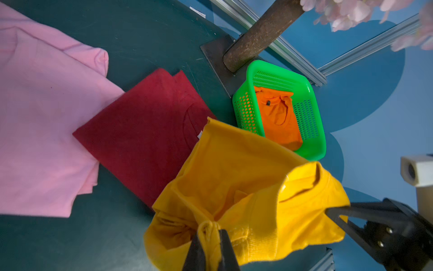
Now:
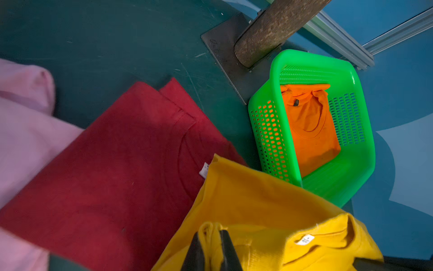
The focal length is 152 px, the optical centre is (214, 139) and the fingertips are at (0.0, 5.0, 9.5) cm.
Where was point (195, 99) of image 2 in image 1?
[195, 87]
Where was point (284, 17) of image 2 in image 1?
[256, 39]
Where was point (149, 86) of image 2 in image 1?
[167, 72]
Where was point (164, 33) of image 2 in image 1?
[175, 41]
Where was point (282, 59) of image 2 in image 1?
[254, 65]
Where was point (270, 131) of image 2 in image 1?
[247, 114]
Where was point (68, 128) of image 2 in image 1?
[116, 90]
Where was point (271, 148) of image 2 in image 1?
[248, 128]
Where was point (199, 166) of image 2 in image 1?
[197, 132]
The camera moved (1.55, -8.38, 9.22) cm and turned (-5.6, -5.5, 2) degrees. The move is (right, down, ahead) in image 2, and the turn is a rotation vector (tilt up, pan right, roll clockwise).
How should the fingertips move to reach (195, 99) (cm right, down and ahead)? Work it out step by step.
In image 1: (195, 87)
Lens distortion: small, but non-square pixels can throw off triangulation
Estimated depth: about 25.2 cm
Right of the camera: about -3.2 cm
Down from the camera: about -6.3 cm
Offset = (right, down, depth) - fingertips = (-3.2, -6.3, 25.2) - (0.0, 5.0, 9.5) = (-3.2, -11.3, 15.7) cm
Would the fingertips close on that exact spot? no
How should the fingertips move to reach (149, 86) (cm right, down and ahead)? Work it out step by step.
In image 1: (167, 72)
Lens distortion: small
With the camera's turn undone = (167, 72) rotated by (5.6, 5.5, -2) degrees = (178, 57)
Disparity in x = 178 - 149 = 29 px
Pixels from centre = 178 - 214 = -36 px
Depth = (focal length * move right - pixels from centre * move ahead) / disparity = (152 * 1.55 - (-36) * 9.22) / 29 = (235.6 - (-331.92)) / 29 = 567.52 / 29 = 19.6 cm
Right of the camera: about -8.4 cm
Down from the camera: about -6.4 cm
Offset = (right, down, depth) - fingertips = (-8.4, -6.4, 19.6) - (0.0, 5.0, 9.5) = (-8.4, -11.4, 10.1) cm
Would the fingertips close on that exact spot? no
